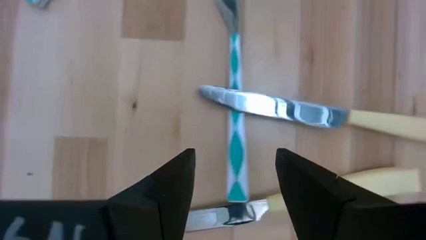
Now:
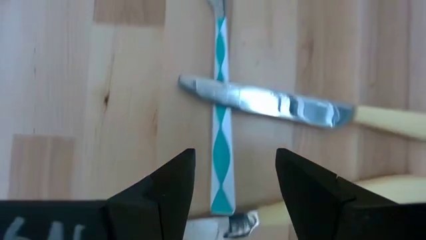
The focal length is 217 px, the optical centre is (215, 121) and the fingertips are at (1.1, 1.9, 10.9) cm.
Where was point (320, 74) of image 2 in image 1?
[319, 82]
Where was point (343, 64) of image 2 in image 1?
[339, 73]
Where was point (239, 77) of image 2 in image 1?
[251, 84]
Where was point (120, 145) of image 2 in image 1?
[147, 145]
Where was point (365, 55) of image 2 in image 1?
[358, 65]
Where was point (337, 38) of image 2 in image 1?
[334, 50]
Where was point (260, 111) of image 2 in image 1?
[266, 114]
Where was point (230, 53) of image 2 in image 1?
[243, 63]
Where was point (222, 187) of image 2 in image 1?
[238, 179]
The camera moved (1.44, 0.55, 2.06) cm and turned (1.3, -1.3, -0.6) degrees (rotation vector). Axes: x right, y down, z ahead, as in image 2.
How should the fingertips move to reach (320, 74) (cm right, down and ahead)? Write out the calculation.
Same point in image 1: (319, 82)
Lens distortion: small
With the camera's turn undone = (319, 82) rotated by (-1.3, 1.3, 0.6) degrees = (325, 88)
Shift in y = 88 - 74 = 14 px
Pixels from centre = 88 - 121 = -33 px
Depth = (focal length · move down - pixels from centre · move ahead) / shift = (217 · 0.55 - (-33) · 2.06) / 14 = (119.35 - (-67.98)) / 14 = 187.33 / 14 = 13.4 cm
Right of the camera ≈ 6.6 cm
Down from the camera ≈ -3.0 cm
From the fingertips = (right, down, depth) - fingertips = (6.6, -3.0, 13.4) - (1.1, 1.9, 10.9) = (5.5, -4.9, 2.5) cm
Between the fingers? no
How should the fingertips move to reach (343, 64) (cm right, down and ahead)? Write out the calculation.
Same point in image 1: (339, 73)
Lens distortion: small
With the camera's turn undone = (339, 73) rotated by (-1.3, 1.3, 0.6) degrees = (345, 79)
Shift in y = 79 - 64 = 15 px
Pixels from centre = 79 - 121 = -42 px
Depth = (focal length · move down - pixels from centre · move ahead) / shift = (217 · 0.55 - (-42) · 2.06) / 15 = (119.35 - (-86.52)) / 15 = 205.87 / 15 = 13.7 cm
Right of the camera ≈ 8.2 cm
Down from the camera ≈ -3.7 cm
From the fingertips = (right, down, depth) - fingertips = (8.2, -3.7, 13.7) - (1.1, 1.9, 10.9) = (7.1, -5.6, 2.8) cm
Between the fingers? no
